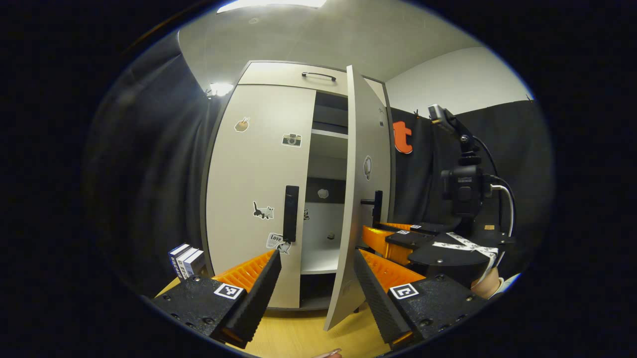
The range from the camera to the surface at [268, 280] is 10.1 centimeters.
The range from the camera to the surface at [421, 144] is 100.8 centimeters.
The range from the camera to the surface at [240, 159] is 35.5 centimeters.
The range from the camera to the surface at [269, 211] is 36.2 centimeters.
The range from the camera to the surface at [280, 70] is 40.0 centimeters.
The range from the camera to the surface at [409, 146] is 98.7 centimeters.
